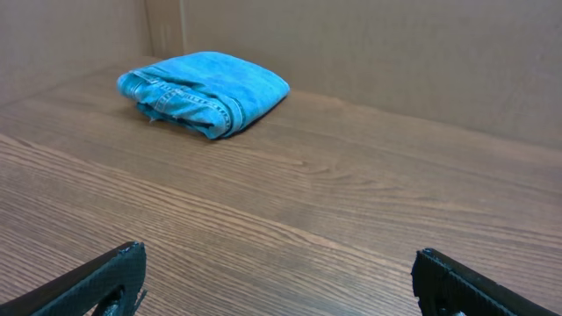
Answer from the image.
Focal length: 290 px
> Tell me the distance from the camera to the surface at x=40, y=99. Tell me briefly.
Maybe 47.5 centimetres.
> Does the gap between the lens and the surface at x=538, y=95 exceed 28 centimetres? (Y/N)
Y
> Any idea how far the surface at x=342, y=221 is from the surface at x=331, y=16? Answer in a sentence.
I get 39.7 centimetres.
